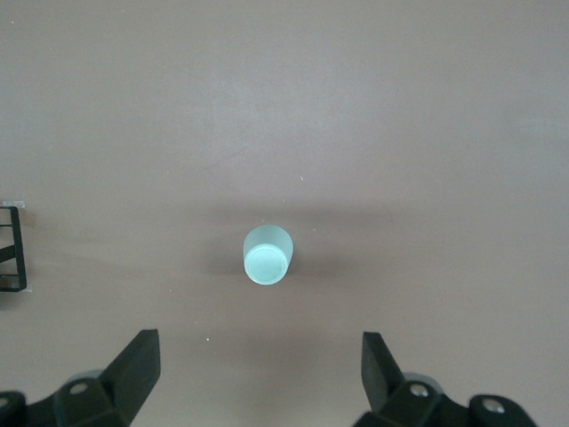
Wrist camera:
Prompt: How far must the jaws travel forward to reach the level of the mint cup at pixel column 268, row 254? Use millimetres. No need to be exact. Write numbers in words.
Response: two hundred seventy-six millimetres

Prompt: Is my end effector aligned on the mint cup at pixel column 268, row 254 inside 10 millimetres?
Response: no

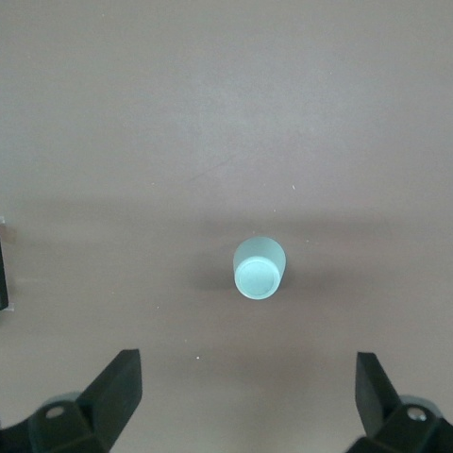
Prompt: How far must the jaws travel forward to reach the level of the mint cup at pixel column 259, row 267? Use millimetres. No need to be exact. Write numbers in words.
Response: two hundred eighty-three millimetres

